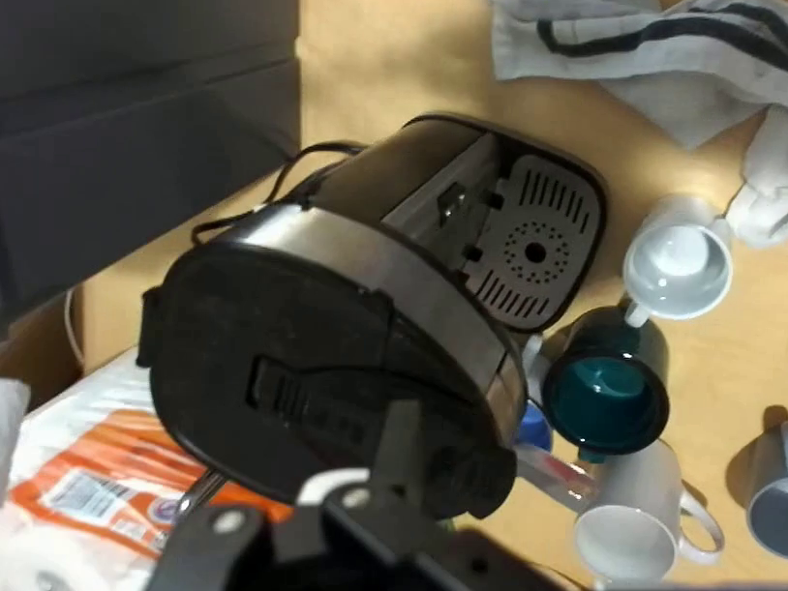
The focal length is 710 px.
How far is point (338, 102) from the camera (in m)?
0.61
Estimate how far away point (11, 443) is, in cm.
30.6
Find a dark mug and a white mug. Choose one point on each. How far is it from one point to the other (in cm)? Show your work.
Dark mug: at (603, 380), depth ≈ 63.4 cm
White mug: at (629, 501), depth ≈ 59.3 cm
Difference in the image plane ≈ 10.0 cm
Depth difference = 63.4 - 59.3 = 4.1 cm
Straight-line distance = √(difference in the image plane² + depth difference²) = √(10.0² + 4.1²) = 10.8 cm
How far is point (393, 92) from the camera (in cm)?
59.1
